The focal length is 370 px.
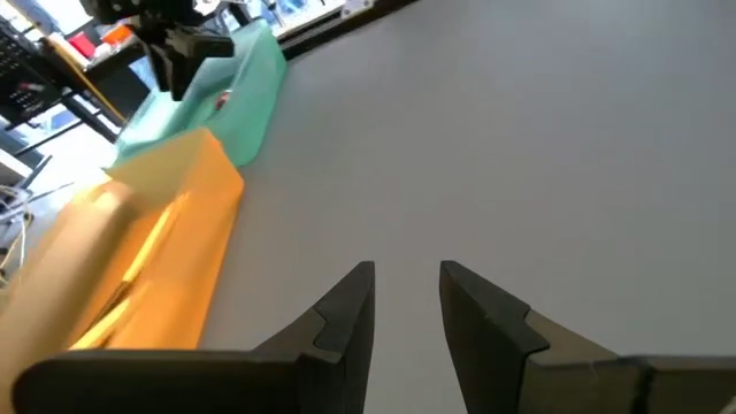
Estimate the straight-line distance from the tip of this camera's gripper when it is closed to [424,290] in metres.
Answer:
0.12

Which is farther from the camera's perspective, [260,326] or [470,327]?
[260,326]

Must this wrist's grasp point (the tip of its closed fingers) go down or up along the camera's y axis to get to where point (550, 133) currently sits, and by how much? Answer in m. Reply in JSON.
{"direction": "up", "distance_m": 0.074}

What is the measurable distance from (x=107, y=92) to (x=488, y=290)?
8.352ft

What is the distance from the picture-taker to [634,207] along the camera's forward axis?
8.10 inches

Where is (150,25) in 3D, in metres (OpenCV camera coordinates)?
(-0.251, -0.210, 0.417)

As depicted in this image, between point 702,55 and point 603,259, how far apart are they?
0.17 metres

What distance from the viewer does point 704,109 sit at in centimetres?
22.5

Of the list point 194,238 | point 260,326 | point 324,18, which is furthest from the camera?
point 324,18

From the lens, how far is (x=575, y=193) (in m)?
0.23

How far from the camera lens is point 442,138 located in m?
0.31

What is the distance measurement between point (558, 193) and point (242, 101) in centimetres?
33.9

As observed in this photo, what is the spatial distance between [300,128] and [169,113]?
269 millimetres

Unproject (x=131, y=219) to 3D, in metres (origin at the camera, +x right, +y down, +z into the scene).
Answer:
(-0.286, 0.010, 0.440)

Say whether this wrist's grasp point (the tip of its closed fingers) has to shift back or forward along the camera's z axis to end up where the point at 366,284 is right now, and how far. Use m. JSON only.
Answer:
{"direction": "back", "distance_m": 0.023}

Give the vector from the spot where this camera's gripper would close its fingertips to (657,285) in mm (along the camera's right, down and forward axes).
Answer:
(128, 17, 68)

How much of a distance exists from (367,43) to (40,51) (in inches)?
82.90

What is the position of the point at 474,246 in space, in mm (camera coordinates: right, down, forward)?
(64, 22, 233)

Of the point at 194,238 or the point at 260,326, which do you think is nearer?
the point at 260,326

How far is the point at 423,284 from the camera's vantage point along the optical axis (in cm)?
23.1

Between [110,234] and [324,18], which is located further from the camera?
[324,18]

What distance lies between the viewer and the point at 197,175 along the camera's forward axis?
32.7 cm

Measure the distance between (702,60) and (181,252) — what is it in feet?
1.29

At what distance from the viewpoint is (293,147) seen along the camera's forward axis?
401 mm

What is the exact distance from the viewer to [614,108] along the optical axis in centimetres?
25.4

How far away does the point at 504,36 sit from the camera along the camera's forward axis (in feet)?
1.19

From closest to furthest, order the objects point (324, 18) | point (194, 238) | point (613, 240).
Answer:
point (613, 240) → point (194, 238) → point (324, 18)
